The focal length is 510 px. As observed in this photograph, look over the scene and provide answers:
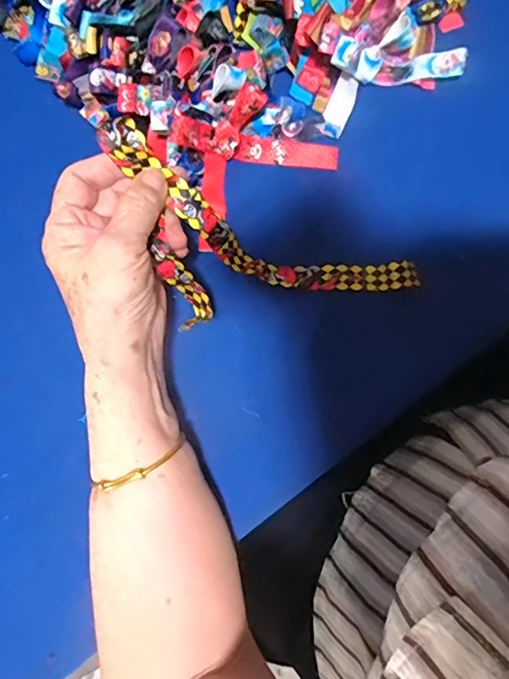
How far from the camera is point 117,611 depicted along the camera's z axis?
0.300 metres

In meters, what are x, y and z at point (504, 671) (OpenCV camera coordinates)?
(0.090, 0.119, 0.183)

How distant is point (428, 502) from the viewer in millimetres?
376

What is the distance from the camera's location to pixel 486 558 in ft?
0.721

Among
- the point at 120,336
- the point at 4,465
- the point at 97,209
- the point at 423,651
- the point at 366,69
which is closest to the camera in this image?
the point at 423,651

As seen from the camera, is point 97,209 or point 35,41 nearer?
point 97,209

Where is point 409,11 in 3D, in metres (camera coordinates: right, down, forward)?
(0.133, -0.282, 0.437)

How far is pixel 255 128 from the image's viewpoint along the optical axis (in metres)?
0.424

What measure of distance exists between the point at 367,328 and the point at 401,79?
22.2cm

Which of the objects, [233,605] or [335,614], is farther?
[335,614]

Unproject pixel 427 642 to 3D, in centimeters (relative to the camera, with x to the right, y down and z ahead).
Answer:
(7.0, 12.3, 20.8)

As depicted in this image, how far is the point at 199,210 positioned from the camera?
0.336 m

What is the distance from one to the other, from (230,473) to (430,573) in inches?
7.07

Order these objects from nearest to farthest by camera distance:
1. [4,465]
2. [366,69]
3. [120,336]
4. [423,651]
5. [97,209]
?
[423,651], [120,336], [97,209], [4,465], [366,69]

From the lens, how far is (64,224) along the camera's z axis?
1.026 ft

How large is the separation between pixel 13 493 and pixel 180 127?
0.973 ft

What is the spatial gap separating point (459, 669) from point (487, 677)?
0.010 meters

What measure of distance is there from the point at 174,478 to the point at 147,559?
4.8cm

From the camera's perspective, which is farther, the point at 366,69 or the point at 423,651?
the point at 366,69

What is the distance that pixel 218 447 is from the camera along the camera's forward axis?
38.3 centimetres

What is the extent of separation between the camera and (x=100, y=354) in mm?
304

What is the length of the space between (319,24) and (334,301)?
214 mm

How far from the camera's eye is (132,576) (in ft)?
0.978
